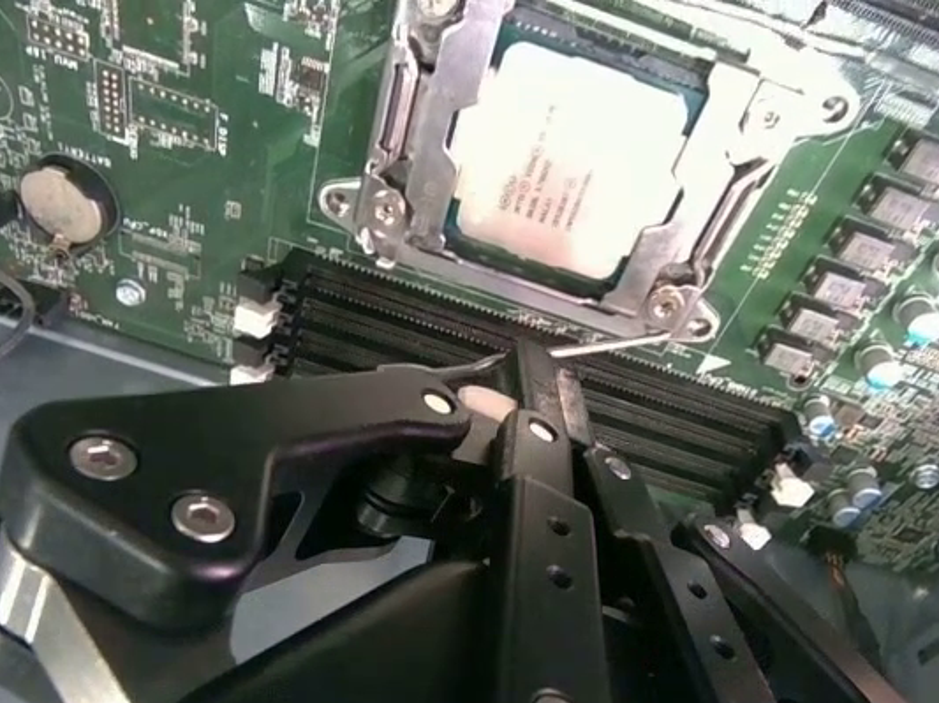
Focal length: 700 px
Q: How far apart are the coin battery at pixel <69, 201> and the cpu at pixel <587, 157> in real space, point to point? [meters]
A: 0.127m.
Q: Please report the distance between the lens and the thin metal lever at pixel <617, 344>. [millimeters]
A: 184mm.
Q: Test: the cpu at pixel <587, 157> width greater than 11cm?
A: No.
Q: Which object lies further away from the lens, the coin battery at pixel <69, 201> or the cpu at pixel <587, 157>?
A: The coin battery.
